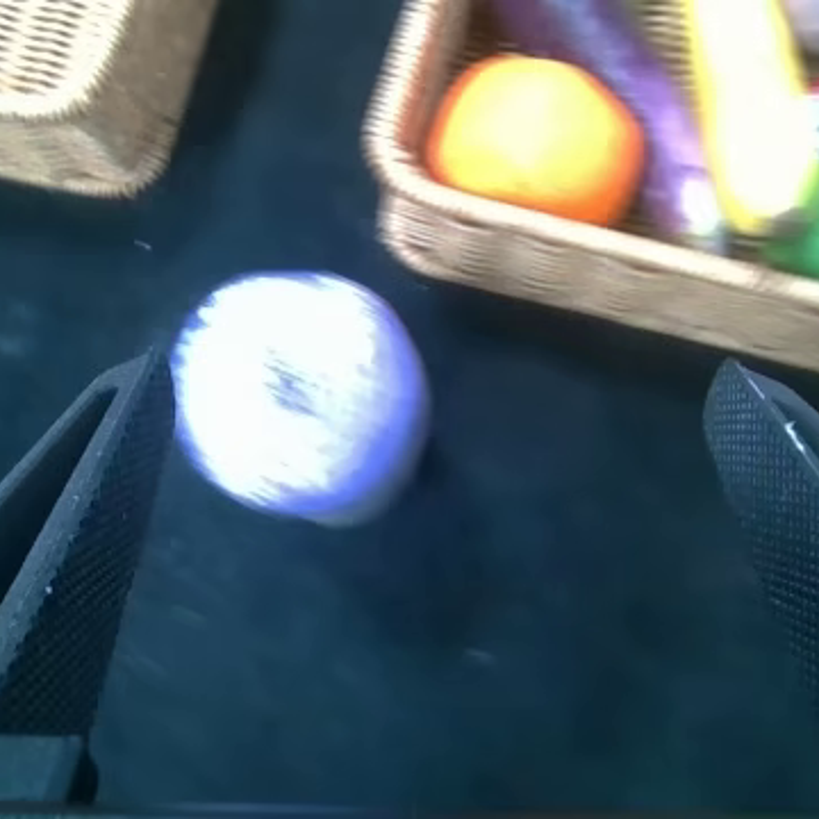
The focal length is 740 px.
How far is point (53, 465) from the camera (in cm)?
9.5
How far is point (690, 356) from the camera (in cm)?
29.9
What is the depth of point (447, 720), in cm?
27.9
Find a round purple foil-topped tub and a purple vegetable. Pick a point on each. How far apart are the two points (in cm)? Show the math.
Round purple foil-topped tub: at (301, 385), depth ≈ 19.0 cm
Purple vegetable: at (578, 32), depth ≈ 28.0 cm
Difference across the image ≈ 16.8 cm
Depth difference = 28.0 - 19.0 = 9.0 cm
Straight-line distance = sqrt(difference across the image^2 + depth difference^2) = sqrt(16.8^2 + 9.0^2) = 19.1 cm
